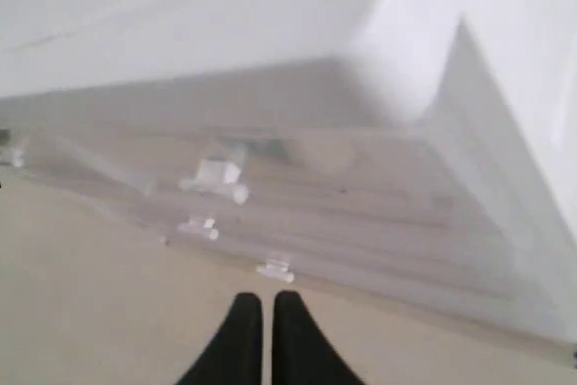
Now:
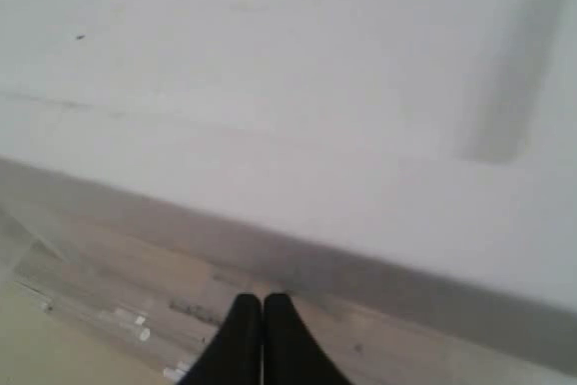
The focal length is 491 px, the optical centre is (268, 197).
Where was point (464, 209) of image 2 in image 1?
[258, 12]
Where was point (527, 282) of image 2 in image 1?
[283, 52]
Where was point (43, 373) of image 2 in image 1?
[172, 292]
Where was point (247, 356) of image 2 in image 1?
on the gripper
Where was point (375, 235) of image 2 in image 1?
[202, 57]
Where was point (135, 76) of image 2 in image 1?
[86, 0]
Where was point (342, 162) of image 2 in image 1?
[192, 9]
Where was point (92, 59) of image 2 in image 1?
out of view
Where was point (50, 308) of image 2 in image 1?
[167, 241]
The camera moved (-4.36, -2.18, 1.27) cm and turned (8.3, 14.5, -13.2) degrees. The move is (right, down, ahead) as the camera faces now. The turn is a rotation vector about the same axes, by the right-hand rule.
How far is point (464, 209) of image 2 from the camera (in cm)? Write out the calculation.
Same point in image 1: (258, 12)
Lens distortion: small
With the camera's turn undone = (258, 12) rotated by (-8.3, -14.5, 13.2) degrees = (169, 74)
Shift in x = 169 - 464 = -295 px
Pixels from centre = 169 - 268 = -99 px
Depth = (focal length * move right - pixels from centre * move ahead) / shift = (491 * (-4.36) - (-99) * 1.27) / (-295) = (-2140.76 - (-125.73)) / (-295) = -2015.03 / (-295) = 6.8 cm
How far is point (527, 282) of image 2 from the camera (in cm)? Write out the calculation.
Same point in image 1: (283, 52)
Lens distortion: small
With the camera's turn undone = (283, 52) rotated by (-8.3, -14.5, 13.2) degrees = (184, 118)
Shift in x = 184 - 527 = -343 px
Pixels from centre = 184 - 268 = -84 px
Depth = (focal length * move right - pixels from centre * move ahead) / shift = (491 * (-4.36) - (-84) * 1.27) / (-343) = (-2140.76 - (-106.68)) / (-343) = -2034.08 / (-343) = 5.9 cm
